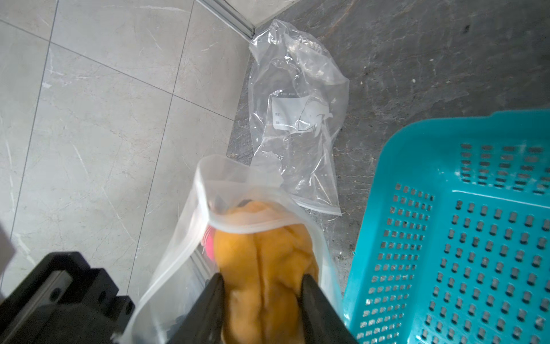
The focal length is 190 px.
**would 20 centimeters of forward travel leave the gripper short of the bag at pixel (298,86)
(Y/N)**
Y

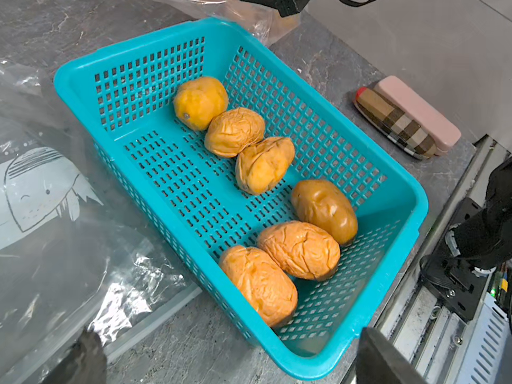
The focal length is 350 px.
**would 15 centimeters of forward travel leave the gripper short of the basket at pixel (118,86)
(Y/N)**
Y

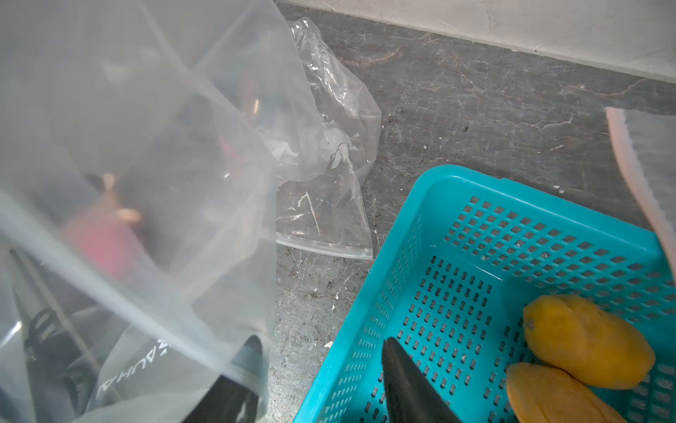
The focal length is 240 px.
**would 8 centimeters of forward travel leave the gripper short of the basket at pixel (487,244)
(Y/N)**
Y

